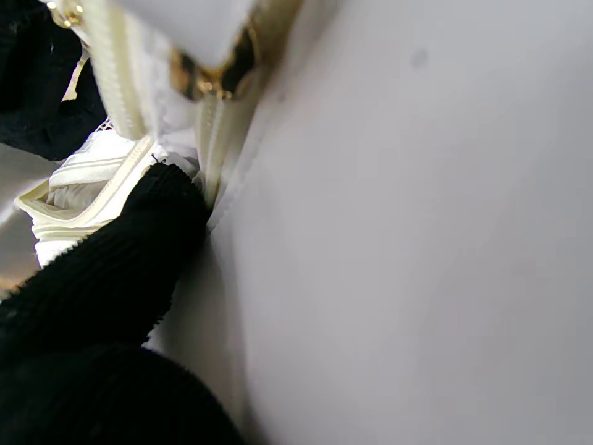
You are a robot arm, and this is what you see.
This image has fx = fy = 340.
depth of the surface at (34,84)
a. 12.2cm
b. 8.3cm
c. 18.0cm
a
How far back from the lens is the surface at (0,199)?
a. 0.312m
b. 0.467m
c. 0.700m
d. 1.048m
b
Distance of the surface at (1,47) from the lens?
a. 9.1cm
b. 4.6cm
a
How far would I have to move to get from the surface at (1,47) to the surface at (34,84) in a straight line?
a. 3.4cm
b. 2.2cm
a
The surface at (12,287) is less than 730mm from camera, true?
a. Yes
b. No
a
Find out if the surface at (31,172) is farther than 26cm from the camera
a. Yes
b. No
a
